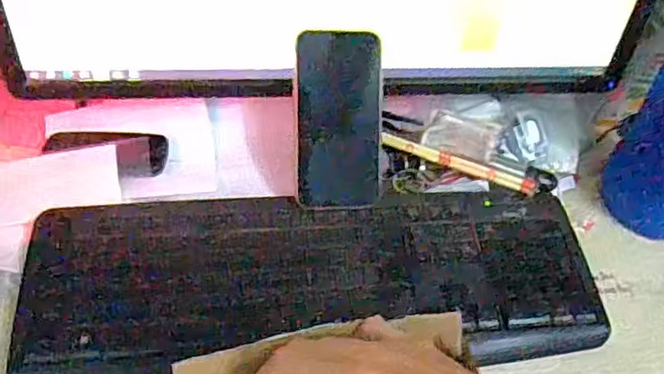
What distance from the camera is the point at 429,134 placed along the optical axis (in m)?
0.56

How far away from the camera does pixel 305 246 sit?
50.0cm

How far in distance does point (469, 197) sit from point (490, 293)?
9.7cm

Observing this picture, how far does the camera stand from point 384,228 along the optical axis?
1.671 feet

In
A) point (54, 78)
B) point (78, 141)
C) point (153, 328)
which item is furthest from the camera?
point (78, 141)

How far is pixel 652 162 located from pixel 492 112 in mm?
148

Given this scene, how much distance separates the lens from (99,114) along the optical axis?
0.57 m

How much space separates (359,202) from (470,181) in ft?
0.36

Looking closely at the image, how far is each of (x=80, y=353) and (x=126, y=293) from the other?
0.168 feet

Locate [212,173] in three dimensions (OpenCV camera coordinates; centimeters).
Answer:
(-10.9, -1.3, 55.0)

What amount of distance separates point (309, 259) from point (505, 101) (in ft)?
0.84

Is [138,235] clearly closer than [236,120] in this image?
Yes

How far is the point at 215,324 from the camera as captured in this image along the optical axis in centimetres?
45.6

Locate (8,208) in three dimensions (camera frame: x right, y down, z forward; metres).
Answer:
(-0.270, 0.018, 0.506)

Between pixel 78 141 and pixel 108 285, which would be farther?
pixel 78 141

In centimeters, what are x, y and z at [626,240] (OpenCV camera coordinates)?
(27.6, 5.0, 56.7)

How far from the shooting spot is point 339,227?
1.669 ft

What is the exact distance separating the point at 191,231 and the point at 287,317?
106 millimetres

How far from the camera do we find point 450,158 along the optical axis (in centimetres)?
55.9

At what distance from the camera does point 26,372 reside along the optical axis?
420 mm

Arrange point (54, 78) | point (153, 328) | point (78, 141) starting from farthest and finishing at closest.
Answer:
point (78, 141) → point (54, 78) → point (153, 328)

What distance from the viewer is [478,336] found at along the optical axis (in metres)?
0.47

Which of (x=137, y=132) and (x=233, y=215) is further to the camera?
(x=137, y=132)
